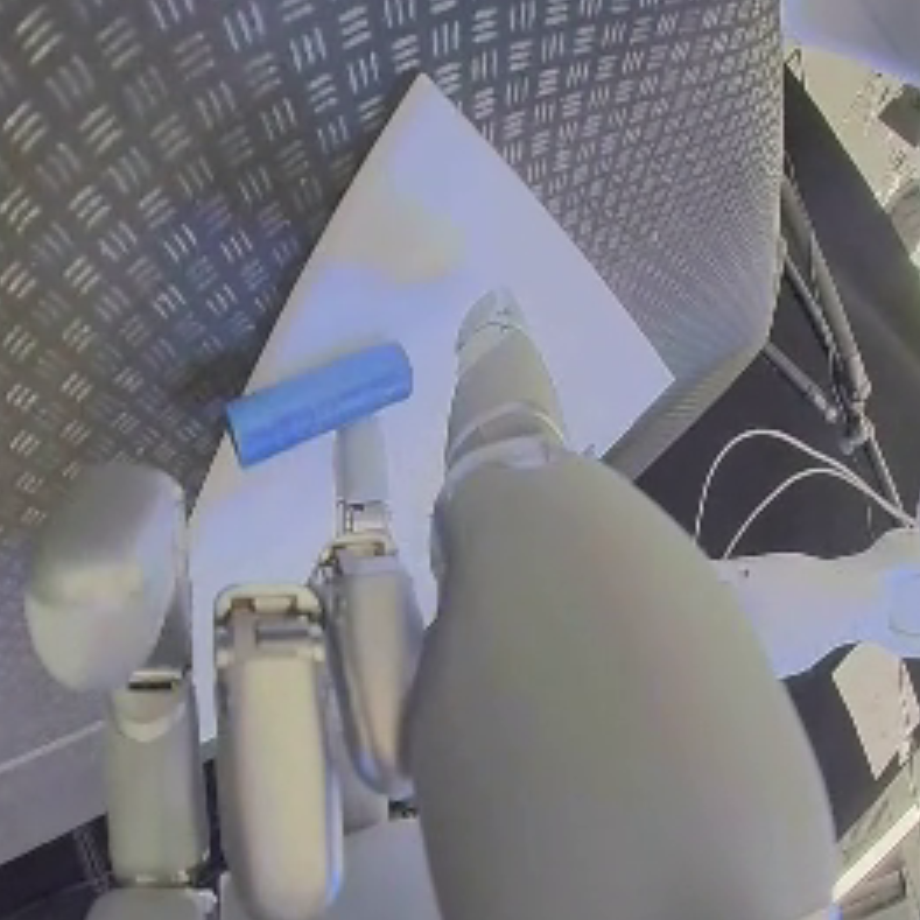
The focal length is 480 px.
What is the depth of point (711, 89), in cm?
12.2
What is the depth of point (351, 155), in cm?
9.1
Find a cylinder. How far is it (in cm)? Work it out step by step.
Position in the image: (316, 400)
Edge pixels: (233, 437), (407, 364)
Size in the image = √((407 − 233)² + (437 − 364)²) = 189 px
Real size ≈ 5.2 cm
Depth = focal length × real size / size in the image = 480 × 5.2 / 189 = 13.2 cm
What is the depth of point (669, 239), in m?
0.194
